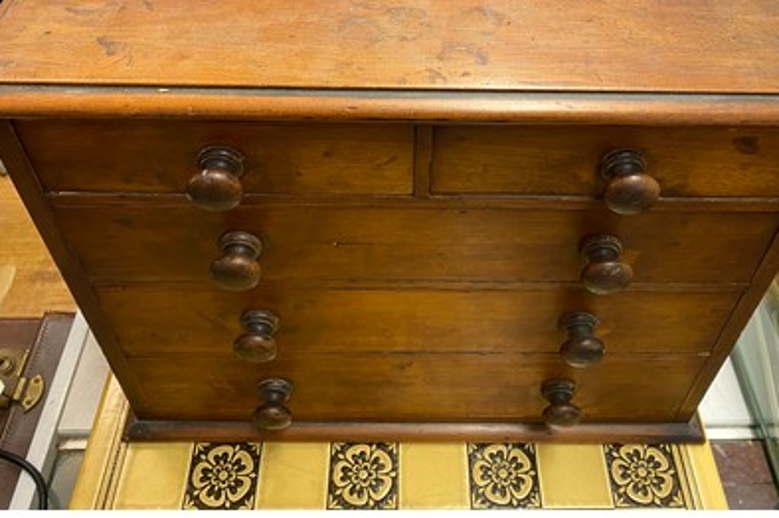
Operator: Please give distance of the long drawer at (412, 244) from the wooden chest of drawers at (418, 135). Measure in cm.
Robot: about 8.4 cm
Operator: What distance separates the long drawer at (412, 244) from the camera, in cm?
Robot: about 60.5 cm
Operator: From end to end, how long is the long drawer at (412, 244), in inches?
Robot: about 15.9 in
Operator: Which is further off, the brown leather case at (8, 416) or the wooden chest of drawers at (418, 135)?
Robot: the brown leather case
